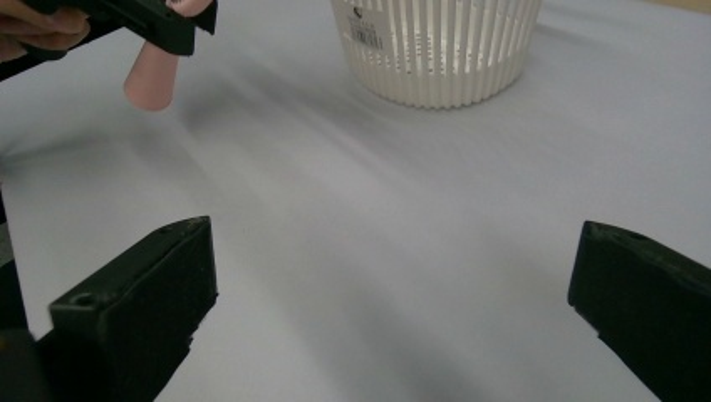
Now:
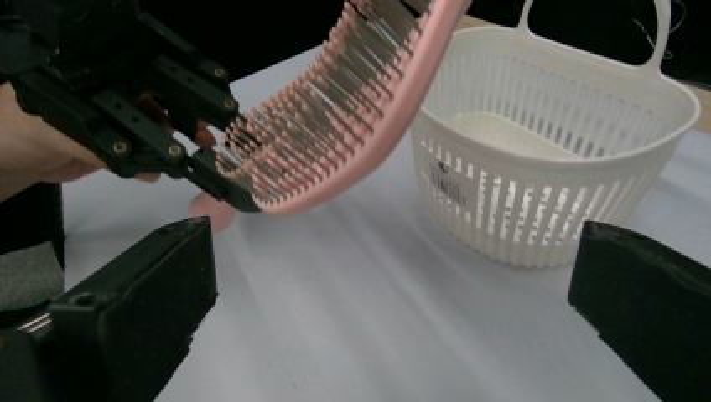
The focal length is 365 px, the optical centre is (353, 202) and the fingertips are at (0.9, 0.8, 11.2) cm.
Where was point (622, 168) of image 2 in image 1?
out of view
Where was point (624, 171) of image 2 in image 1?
out of view
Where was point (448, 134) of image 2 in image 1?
out of view
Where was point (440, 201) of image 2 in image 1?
[362, 57]
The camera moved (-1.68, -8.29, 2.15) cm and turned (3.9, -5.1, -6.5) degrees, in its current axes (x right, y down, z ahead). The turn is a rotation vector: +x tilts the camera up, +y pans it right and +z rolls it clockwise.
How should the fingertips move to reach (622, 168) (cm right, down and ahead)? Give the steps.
In image 1: out of view, so can't triangulate
Depth by eye ≈ 16.6 cm
Right of the camera ≈ 12.4 cm
Down from the camera ≈ -1.6 cm
Offset = (right, down, depth) − fingertips = (12.4, -1.6, 16.6) − (0.9, 0.8, 11.2) = (11.5, -2.4, 5.4) cm
Between the fingers? no
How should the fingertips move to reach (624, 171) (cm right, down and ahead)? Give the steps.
In image 1: out of view, so can't triangulate
Depth by eye ≈ 16.8 cm
Right of the camera = (x − centre x) × depth / focal length = (624 − 353) × 16.8 / 365 = 12.5 cm
Down from the camera = (y − centre y) × depth / focal length = (171 − 202) × 16.8 / 365 = -1.4 cm
Offset = (right, down, depth) − fingertips = (12.5, -1.4, 16.8) − (0.9, 0.8, 11.2) = (11.6, -2.2, 5.6) cm
Between the fingers? no
